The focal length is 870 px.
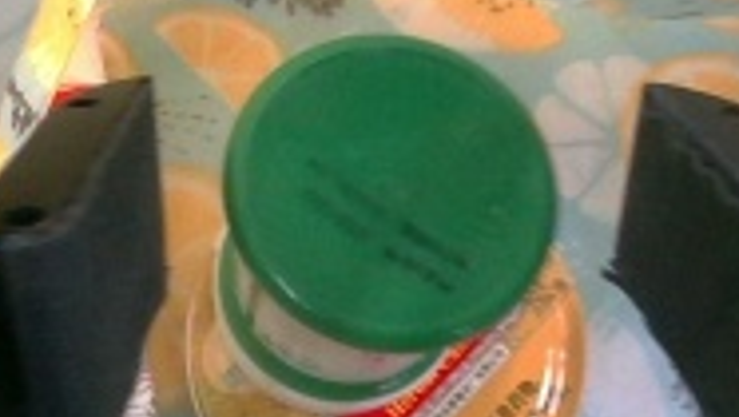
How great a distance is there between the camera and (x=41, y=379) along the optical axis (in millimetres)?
79

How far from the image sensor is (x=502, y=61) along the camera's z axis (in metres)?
0.20

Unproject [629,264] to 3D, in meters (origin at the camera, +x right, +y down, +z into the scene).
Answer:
(0.033, 0.007, 0.112)

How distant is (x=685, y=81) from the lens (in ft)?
0.69

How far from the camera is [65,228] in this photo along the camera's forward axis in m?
0.08

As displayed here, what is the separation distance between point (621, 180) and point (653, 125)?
0.305 feet

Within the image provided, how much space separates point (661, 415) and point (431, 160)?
100mm

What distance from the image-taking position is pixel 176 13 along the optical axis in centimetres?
18.8

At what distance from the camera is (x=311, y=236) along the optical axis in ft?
0.33

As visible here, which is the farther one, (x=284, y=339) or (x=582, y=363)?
(x=582, y=363)

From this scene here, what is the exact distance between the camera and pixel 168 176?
17.9 centimetres

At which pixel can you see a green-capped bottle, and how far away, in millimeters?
[391,196], 103 millimeters

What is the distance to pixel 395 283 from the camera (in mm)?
99

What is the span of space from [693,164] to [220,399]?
0.08 meters

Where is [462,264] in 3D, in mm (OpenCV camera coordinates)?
(11, 7, 101)

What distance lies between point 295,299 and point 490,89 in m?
0.03

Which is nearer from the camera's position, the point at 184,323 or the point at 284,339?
the point at 284,339

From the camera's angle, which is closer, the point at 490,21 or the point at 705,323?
the point at 705,323
